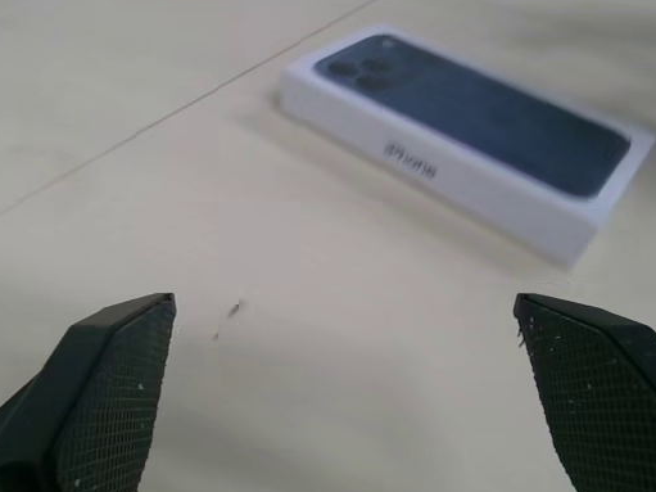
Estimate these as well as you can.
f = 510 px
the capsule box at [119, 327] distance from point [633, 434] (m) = Can't see any capsule box
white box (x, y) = [456, 180]
